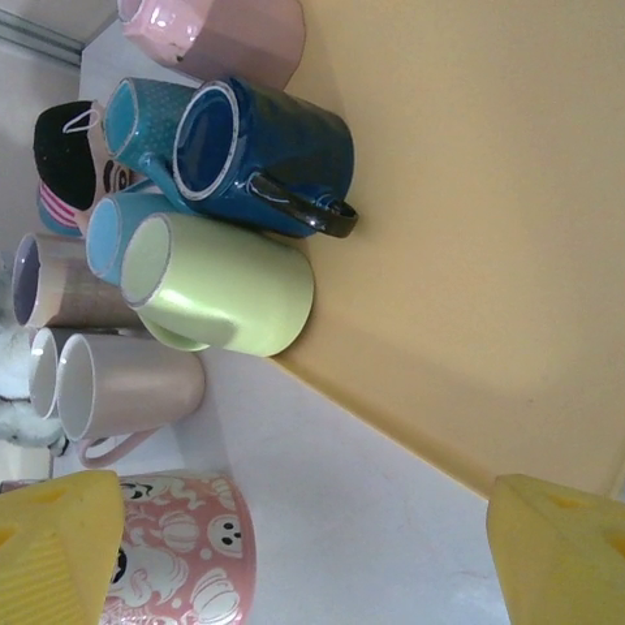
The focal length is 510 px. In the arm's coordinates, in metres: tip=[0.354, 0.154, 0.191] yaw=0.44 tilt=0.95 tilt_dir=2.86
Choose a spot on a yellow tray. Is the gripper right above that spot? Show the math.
Yellow tray: pixel (513, 292)
Going straight down, the gripper lands at: (604, 422)
Error right in the picture: about -0.037 m
Error up in the picture: about 0.060 m
Picture right, in the arm's axes = (cos(yaw), sin(yaw)) = (cos(0.44), sin(0.44)) = (0.905, 0.426)
Picture up, in the arm's axes = (-sin(yaw), cos(yaw)) = (-0.426, 0.905)
Move = error right * picture right + error up * picture up = -0.037 * (0.905, 0.426) + 0.060 * (-0.426, 0.905) = (-0.059, 0.039) m
New position = tip + move = (0.354, 0.154) + (-0.059, 0.039) = (0.295, 0.193) m
Length of the move = sqrt((-0.059)^2 + 0.039^2) = 0.071 m
Lined up (within 0.02 m)? 0.071 >= 0.02, so no
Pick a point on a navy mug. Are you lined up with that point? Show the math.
Navy mug: pixel (262, 156)
Going straight down, the gripper lands at: (604, 422)
Error right in the picture: about -0.146 m
Error up in the picture: about 0.139 m
Picture right, in the arm's axes = (cos(yaw), sin(yaw)) = (cos(0.44), sin(0.44)) = (0.905, 0.426)
Picture up, in the arm's axes = (-sin(yaw), cos(yaw)) = (-0.426, 0.905)
Move = error right * picture right + error up * picture up = -0.146 * (0.905, 0.426) + 0.139 * (-0.426, 0.905) = (-0.191, 0.064) m
New position = tip + move = (0.354, 0.154) + (-0.191, 0.064) = (0.163, 0.218) m
Length of the move = sqrt((-0.191)^2 + 0.064^2) = 0.201 m
Lined up (within 0.02 m)? 0.201 >= 0.02, so no
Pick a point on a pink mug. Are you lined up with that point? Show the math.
Pink mug: pixel (210, 39)
Going straight down, the gripper lands at: (604, 422)
Error right in the picture: about -0.197 m
Error up in the picture: about 0.233 m
Picture right, in the arm's axes = (cos(yaw), sin(yaw)) = (cos(0.44), sin(0.44)) = (0.905, 0.426)
Picture up, in the arm's axes = (-sin(yaw), cos(yaw)) = (-0.426, 0.905)
Move = error right * picture right + error up * picture up = -0.197 * (0.905, 0.426) + 0.233 * (-0.426, 0.905) = (-0.278, 0.127) m
New position = tip + move = (0.354, 0.154) + (-0.278, 0.127) = (0.076, 0.281) m
Length of the move = sqrt((-0.278)^2 + 0.127^2) = 0.306 m
Lined up (within 0.02 m)? 0.306 >= 0.02, so no
